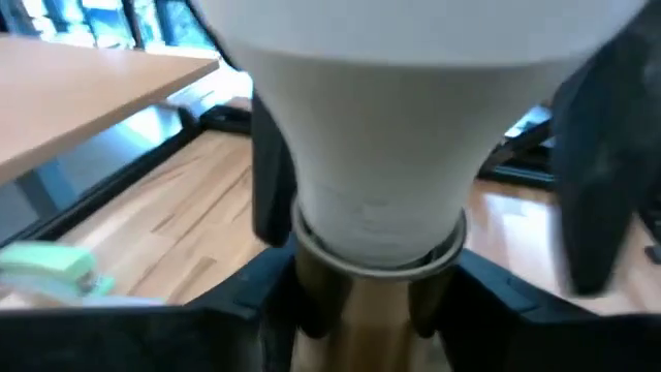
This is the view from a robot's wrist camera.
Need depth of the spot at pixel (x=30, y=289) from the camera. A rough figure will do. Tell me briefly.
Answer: Looks like 0.35m.
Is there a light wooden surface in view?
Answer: Yes, there is.
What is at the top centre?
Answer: It is a smooth white object that tapers downwards, probably a light bulb.
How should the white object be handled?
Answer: Grip it gently and keep it upright and in line with the ring below, without squeezing hard.
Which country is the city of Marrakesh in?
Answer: Morocco
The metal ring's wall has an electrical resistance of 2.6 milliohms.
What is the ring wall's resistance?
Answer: 2.6 milliohms
